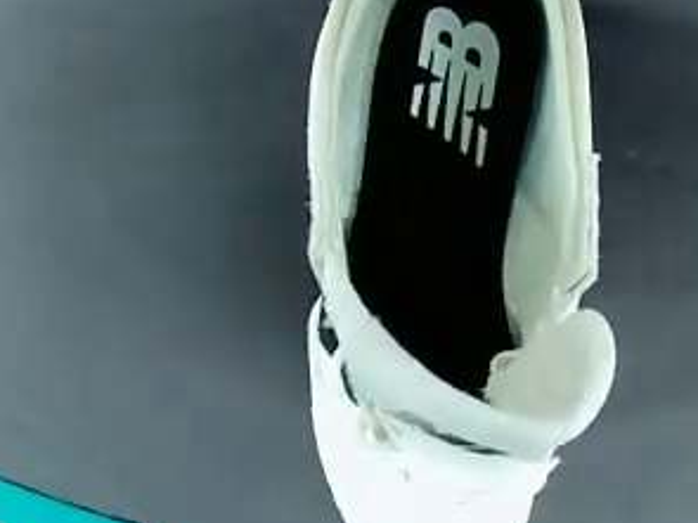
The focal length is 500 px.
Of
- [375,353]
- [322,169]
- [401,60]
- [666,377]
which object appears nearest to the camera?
[375,353]

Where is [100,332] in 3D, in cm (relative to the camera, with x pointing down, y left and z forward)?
(3.3, 15.1, 27.4)

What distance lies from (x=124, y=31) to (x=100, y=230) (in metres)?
0.12

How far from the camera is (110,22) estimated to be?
24.9 centimetres

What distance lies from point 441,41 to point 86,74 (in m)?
0.21

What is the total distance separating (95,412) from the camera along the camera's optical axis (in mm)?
285

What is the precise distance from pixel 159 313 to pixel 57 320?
0.09 meters

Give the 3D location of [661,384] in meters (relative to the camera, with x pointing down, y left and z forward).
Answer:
(0.054, -0.150, 0.202)

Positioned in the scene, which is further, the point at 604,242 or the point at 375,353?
the point at 604,242

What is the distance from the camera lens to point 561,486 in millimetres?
221

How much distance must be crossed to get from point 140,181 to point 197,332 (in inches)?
3.47

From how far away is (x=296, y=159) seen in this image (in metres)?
0.23

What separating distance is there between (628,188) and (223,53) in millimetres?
203

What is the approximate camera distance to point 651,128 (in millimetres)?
191

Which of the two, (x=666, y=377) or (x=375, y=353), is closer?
(x=375, y=353)

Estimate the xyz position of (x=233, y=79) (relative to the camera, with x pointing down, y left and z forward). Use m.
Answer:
(-0.092, 0.060, 0.235)

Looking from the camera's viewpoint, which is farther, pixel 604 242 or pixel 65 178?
pixel 65 178

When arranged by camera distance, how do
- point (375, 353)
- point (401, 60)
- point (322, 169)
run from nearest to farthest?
point (375, 353) < point (322, 169) < point (401, 60)

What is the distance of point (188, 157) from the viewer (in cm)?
24.5

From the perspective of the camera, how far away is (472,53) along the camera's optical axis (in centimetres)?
16.9

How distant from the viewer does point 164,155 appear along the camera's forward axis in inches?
9.78

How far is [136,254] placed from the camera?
26.0 centimetres

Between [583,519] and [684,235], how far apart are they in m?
0.16
